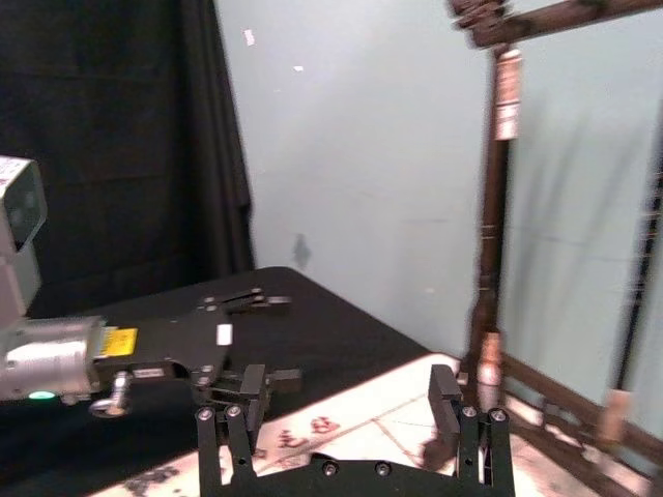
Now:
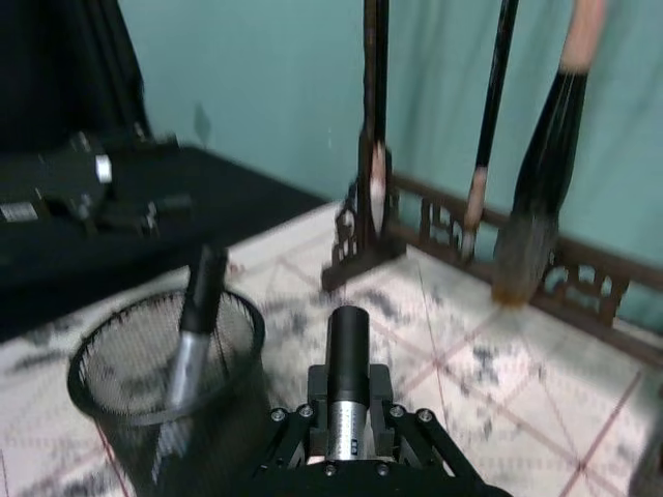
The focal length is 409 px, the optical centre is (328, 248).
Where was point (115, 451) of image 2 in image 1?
out of view
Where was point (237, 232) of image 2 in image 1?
[331, 379]
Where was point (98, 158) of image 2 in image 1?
[221, 328]
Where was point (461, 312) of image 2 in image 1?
out of view
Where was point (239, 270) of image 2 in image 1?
[333, 430]
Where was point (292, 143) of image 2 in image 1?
[389, 284]
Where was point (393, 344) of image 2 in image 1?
out of view
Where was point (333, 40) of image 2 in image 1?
[437, 199]
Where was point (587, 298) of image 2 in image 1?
out of view
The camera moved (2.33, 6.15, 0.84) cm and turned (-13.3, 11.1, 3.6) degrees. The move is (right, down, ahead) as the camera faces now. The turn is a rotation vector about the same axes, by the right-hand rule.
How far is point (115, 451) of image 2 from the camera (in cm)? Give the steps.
In image 1: out of view, so can't triangulate
Estimated depth: about 18.2 cm
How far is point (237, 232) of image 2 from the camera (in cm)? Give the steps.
In image 1: (331, 379)
Lens distortion: small
Without the rotation = (331, 379) rotated by (13.3, -11.1, -3.6) degrees = (257, 283)
Shift in y = 283 - 232 = 51 px
Pixels from centre = 283 - 248 = 35 px
Depth = (focal length * move down - pixels from centre * move ahead) / shift = (409 * 6.15 - 35 * 0.84) / 51 = (2515.35 - 29.4) / 51 = 2485.95 / 51 = 48.7 cm
